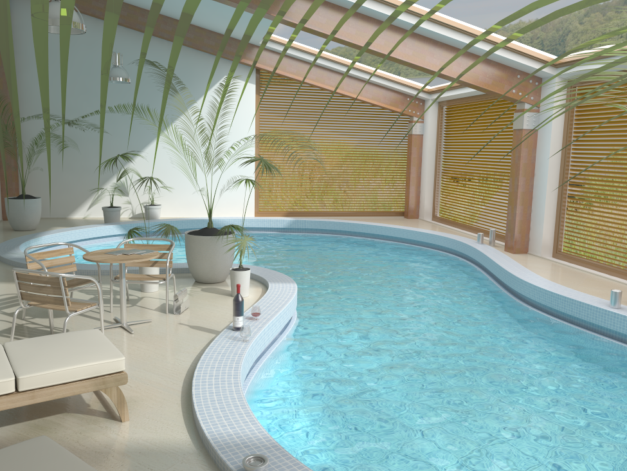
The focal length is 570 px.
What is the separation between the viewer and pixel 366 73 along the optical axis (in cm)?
1380

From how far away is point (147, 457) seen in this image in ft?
10.8

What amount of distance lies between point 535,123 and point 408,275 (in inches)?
137

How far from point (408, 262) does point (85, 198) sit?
25.6 feet

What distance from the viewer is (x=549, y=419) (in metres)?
4.42

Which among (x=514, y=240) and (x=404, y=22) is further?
(x=514, y=240)

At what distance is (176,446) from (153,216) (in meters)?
10.4

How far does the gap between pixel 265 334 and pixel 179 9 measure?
899 cm

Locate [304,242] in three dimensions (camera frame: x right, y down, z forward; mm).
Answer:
(-196, 148, 12459)

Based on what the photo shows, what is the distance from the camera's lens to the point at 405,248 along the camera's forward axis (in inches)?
474

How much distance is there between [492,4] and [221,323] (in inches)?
644

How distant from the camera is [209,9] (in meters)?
11.3

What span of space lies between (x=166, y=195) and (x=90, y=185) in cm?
172

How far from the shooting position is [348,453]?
3.85 m

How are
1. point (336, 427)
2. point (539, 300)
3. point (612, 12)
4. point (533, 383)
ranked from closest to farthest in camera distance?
point (336, 427) < point (533, 383) < point (539, 300) < point (612, 12)

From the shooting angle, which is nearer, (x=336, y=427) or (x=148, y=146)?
(x=336, y=427)

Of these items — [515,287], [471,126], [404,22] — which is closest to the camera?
[515,287]

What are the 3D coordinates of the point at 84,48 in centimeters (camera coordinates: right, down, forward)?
(-519, -424, 1297)

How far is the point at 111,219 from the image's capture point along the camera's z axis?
12629 millimetres

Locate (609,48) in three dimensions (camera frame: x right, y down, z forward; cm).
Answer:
(27, -17, 52)

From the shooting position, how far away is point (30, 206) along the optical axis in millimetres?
11320

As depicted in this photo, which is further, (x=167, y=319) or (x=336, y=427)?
(x=167, y=319)

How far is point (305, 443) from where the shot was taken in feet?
13.1
